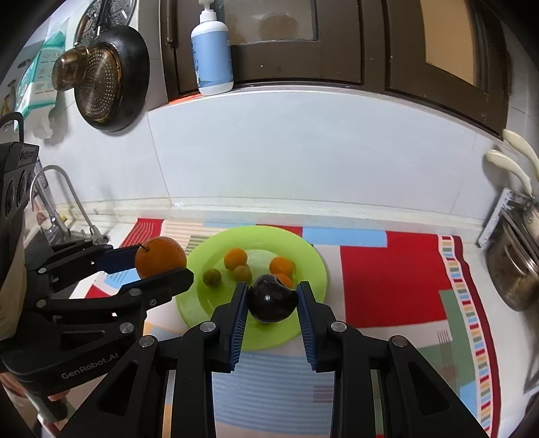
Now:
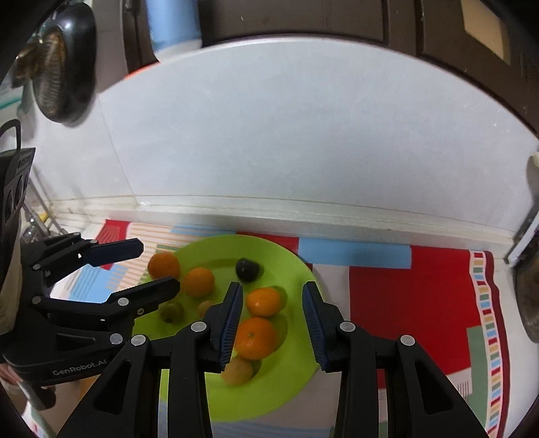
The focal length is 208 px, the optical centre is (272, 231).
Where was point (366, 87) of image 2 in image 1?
[345, 119]
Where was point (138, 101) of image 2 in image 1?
[183, 123]
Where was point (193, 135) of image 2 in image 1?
[227, 152]
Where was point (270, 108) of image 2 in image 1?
[282, 135]
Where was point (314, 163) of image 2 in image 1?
[311, 172]
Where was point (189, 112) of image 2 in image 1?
[225, 135]
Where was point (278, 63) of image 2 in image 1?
[288, 105]
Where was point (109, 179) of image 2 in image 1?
[146, 183]
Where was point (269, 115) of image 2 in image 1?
[282, 140]
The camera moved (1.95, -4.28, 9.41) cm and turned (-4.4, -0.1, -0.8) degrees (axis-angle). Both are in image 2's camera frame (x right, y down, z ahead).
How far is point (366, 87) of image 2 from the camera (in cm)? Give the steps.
Same point in image 1: (345, 119)
Lens distortion: too large to triangulate
Estimated depth ≈ 14.0 cm
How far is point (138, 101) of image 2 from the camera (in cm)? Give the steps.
Same point in image 1: (183, 123)
Lens distortion: too large to triangulate
Estimated depth ≈ 17.3 cm
